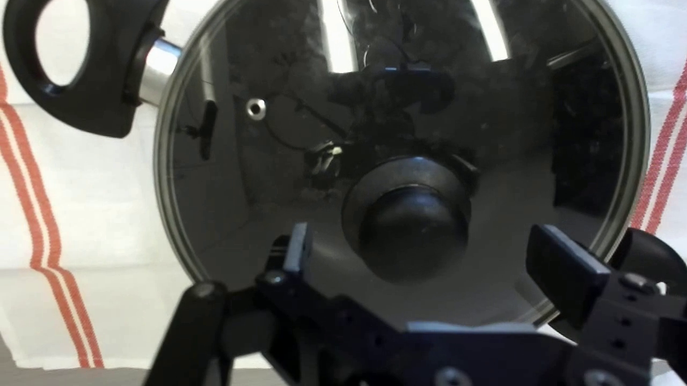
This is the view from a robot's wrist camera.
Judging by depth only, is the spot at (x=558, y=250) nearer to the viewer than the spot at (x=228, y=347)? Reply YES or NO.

NO

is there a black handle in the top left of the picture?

yes, there's a black handle in the top left.

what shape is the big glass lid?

round

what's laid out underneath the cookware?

a white cloth with red stripes

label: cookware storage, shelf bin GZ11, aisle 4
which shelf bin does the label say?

bin GZ11

